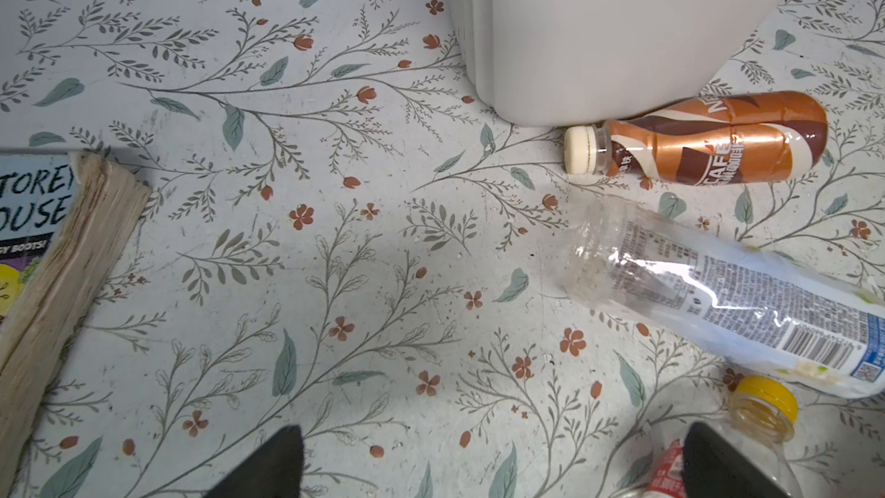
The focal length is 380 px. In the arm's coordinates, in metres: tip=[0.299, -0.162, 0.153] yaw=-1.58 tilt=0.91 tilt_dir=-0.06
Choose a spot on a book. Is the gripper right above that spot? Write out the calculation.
Book: at (41, 214)
Where the gripper would land: (471, 435)
Offset right in the image ≈ -0.249 m
Offset up in the image ≈ 0.107 m
Image right, in the arm's axes = (cos(yaw), sin(yaw)) = (cos(-1.58), sin(-1.58)) = (-0.009, -1.000)
Image up, in the arm's axes = (-sin(yaw), cos(yaw)) = (1.000, -0.009)
Move = offset right × image right + offset up × image up = -0.249 × (-0.009, -1.000) + 0.107 × (1.000, -0.009) = (0.109, 0.248) m
New position = tip + move = (0.299, -0.162) + (0.109, 0.248) = (0.408, 0.086) m
Length of the move = √(0.109² + 0.248²) = 0.271 m
Lined up (within 0.02 m)? 0.271 ≥ 0.02, so no
